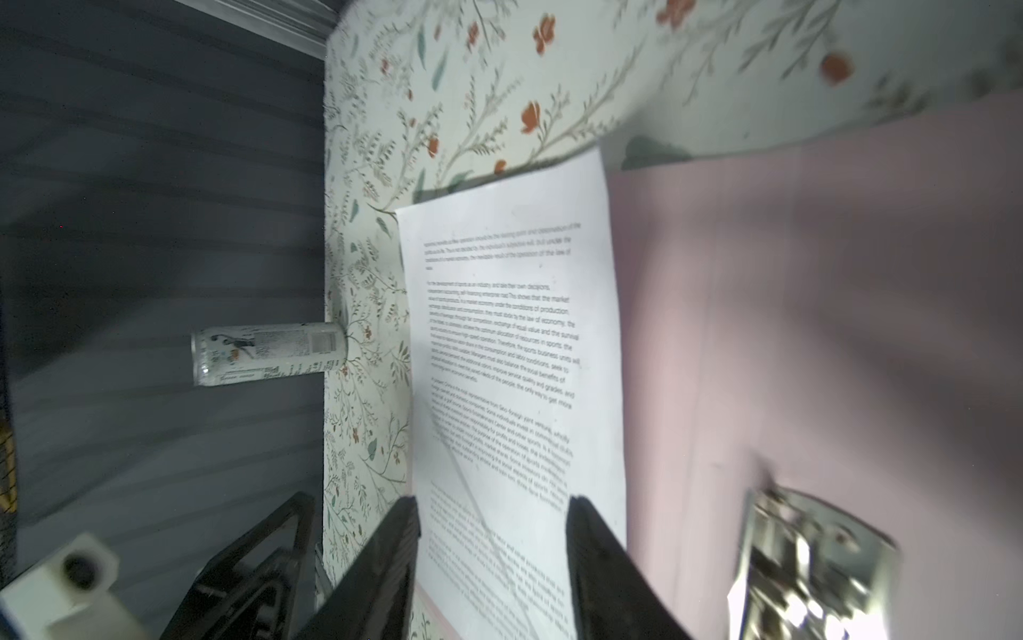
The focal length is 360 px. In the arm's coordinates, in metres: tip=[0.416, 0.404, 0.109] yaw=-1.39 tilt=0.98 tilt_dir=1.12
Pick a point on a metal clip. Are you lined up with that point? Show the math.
Metal clip: pixel (815, 576)
Where the gripper would land, going straight down: (653, 443)
Error right in the picture ~ 0.051 m
Error up in the picture ~ -0.029 m
Picture right, in the arm's axes = (cos(yaw), sin(yaw)) = (cos(-1.39), sin(-1.39)) = (0.180, -0.984)
Picture up, in the arm's axes = (-sin(yaw), cos(yaw)) = (0.984, 0.180)
Move = error right * picture right + error up * picture up = 0.051 * (0.180, -0.984) + (-0.029) * (0.984, 0.180) = (-0.019, -0.055) m
Goal = tip + move = (0.416, 0.404) + (-0.019, -0.055) = (0.397, 0.349) m
Length of the move = sqrt((-0.019)**2 + (-0.055)**2) = 0.058 m
Lined up (within 0.02 m)? 0.058 >= 0.02, so no
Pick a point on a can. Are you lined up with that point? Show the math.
Can: pixel (250, 352)
Where the gripper would land, going straight down: (653, 443)
Error right in the picture ~ -0.376 m
Error up in the picture ~ 0.025 m
Picture right, in the arm's axes = (cos(yaw), sin(yaw)) = (cos(-1.39), sin(-1.39)) = (0.180, -0.984)
Picture up, in the arm's axes = (-sin(yaw), cos(yaw)) = (0.984, 0.180)
Move = error right * picture right + error up * picture up = -0.376 * (0.180, -0.984) + 0.025 * (0.984, 0.180) = (-0.043, 0.374) m
Goal = tip + move = (0.416, 0.404) + (-0.043, 0.374) = (0.373, 0.778) m
Length of the move = sqrt((-0.043)**2 + 0.374**2) = 0.376 m
Lined up (within 0.02 m)? 0.376 >= 0.02, so no
